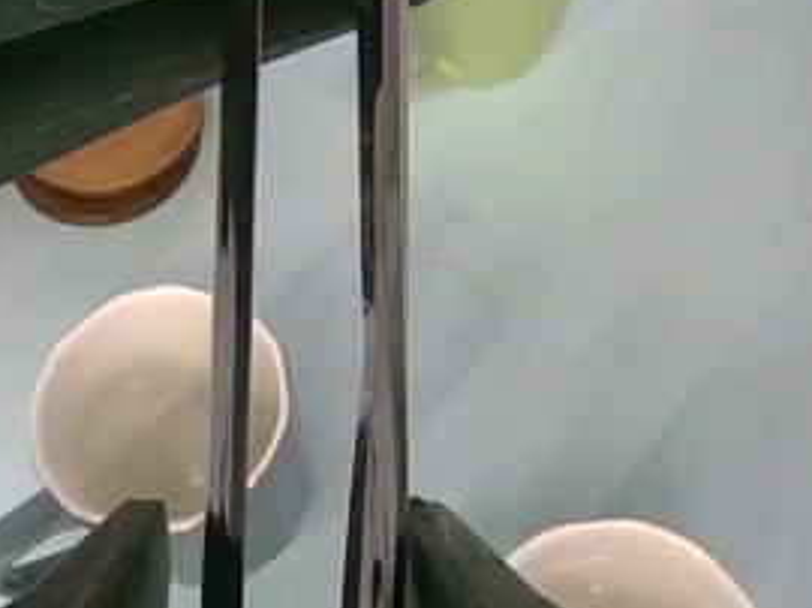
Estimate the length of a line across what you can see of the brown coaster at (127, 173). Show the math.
True size ~ 7.8 cm
Opposite edges: (42, 212), (201, 140)
Apparent size = sqrt((201 - 42)**2 + (212 - 140)**2) = 175 px
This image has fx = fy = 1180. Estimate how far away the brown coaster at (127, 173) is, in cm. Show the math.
Distance = focal length * true size / apparent size = 1180 * 7.8 / 175 = 52.6 cm
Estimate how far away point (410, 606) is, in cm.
14.4
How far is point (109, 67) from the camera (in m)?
0.158
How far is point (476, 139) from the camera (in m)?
0.518
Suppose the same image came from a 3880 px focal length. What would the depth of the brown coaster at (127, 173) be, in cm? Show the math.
Distance = focal length * true size / apparent size = 3880 * 7.8 / 175 = 172.9 cm
